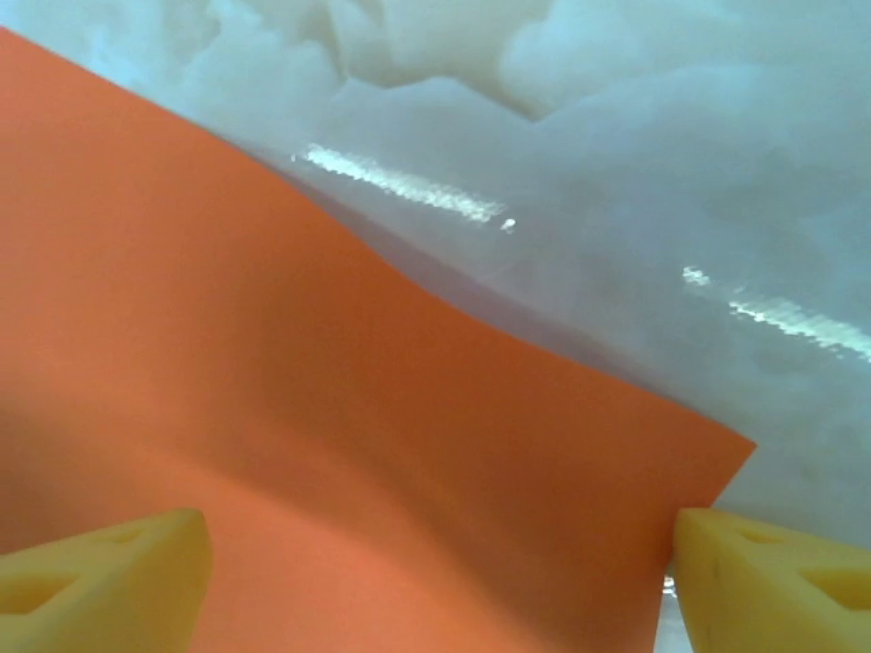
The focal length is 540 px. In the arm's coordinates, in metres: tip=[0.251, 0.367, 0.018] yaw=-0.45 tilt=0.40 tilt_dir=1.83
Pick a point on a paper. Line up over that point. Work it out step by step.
Paper: at (340, 449)
Going straight down, the gripper lands at: (453, 507)
Offset right in the picture ≈ -0.023 m
Offset up in the picture ≈ 0.010 m
Picture right, in the arm's axes = (cos(yaw), sin(yaw)) = (cos(-0.45), sin(-0.45)) = (0.900, -0.435)
Picture up, in the arm's axes = (-sin(yaw), cos(yaw)) = (0.435, 0.900)
Move = offset right * picture right + offset up * picture up = -0.023 * (0.900, -0.435) + 0.010 * (0.435, 0.900) = (-0.016, 0.019) m
New position = tip + move = (0.251, 0.367) + (-0.016, 0.019) = (0.235, 0.386) m
Length of the move = sqrt((-0.016)^2 + 0.019^2) = 0.025 m
Lined up before the move (within 0.02 m)? 0.025 >= 0.02, so no
